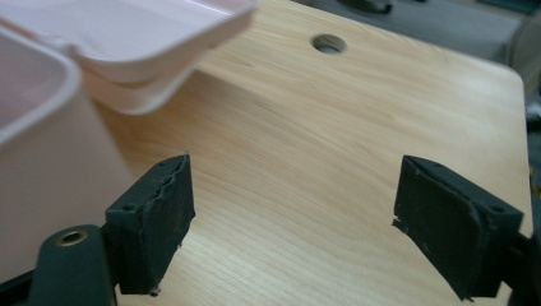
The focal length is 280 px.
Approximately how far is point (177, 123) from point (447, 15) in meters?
2.02

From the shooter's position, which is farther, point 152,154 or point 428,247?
point 152,154

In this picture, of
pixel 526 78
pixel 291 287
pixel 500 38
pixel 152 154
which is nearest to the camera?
pixel 291 287

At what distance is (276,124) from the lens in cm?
29.3

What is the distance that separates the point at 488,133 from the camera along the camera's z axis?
30.4cm

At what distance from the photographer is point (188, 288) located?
0.19 meters

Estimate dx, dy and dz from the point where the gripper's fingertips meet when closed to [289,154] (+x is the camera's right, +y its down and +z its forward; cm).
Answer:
(0.9, -0.4, 15.6)

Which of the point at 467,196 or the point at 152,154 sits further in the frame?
the point at 152,154

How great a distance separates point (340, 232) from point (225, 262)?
0.306 feet

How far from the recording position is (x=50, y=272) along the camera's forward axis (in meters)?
0.05

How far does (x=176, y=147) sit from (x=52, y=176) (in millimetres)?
136

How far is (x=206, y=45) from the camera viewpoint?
0.20 m

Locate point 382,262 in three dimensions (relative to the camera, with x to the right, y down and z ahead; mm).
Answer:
(86, 84, 212)

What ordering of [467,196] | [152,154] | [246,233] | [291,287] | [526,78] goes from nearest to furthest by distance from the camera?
[467,196] < [291,287] < [246,233] < [152,154] < [526,78]

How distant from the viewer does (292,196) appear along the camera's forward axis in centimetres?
24.1

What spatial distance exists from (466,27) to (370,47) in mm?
1696

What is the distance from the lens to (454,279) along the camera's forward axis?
71mm

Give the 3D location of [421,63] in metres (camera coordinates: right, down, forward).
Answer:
(0.208, -0.123, 0.377)

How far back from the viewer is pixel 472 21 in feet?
5.47

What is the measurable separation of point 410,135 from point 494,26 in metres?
1.95

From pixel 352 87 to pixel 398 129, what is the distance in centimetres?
7.7

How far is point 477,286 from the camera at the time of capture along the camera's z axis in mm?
66

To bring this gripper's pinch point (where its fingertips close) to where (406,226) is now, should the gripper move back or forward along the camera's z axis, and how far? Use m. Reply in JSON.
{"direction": "back", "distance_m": 0.023}

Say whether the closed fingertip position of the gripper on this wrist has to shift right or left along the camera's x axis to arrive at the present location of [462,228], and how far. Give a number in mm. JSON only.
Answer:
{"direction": "right", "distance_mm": 39}

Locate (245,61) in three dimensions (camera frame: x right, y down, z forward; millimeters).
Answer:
(-31, -117, 355)

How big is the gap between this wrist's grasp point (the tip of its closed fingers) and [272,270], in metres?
0.12
